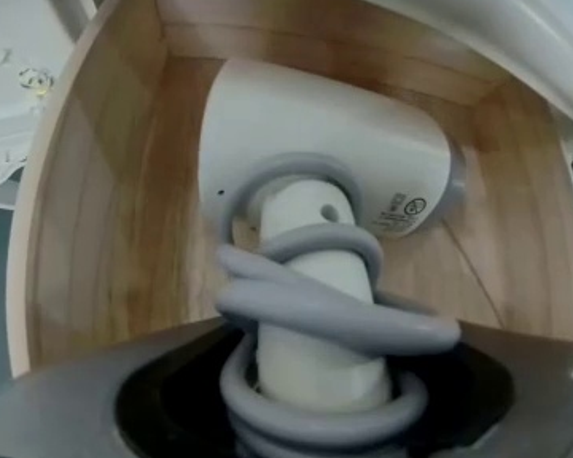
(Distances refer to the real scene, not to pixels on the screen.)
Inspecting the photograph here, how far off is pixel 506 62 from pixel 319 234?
0.362 ft

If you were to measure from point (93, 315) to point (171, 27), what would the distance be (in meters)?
0.18

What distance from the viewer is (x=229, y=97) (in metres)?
0.09

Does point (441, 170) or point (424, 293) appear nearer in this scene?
point (441, 170)

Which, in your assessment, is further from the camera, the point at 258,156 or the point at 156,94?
the point at 156,94

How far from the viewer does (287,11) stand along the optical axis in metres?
0.12

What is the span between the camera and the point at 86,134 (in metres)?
0.08

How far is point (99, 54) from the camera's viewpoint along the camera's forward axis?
75 millimetres

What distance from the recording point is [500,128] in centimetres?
16.4

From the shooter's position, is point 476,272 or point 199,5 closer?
point 199,5

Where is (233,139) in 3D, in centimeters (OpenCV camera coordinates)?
(-2.1, -3.5, 8.9)

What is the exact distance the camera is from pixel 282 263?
0.08 m

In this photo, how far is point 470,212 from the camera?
0.18 meters

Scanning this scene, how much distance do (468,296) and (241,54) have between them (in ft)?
0.90

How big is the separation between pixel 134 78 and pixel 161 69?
41 millimetres

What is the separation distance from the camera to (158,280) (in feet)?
0.45

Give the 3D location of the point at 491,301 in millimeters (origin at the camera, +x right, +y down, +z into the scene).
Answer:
(180, 70, 171)
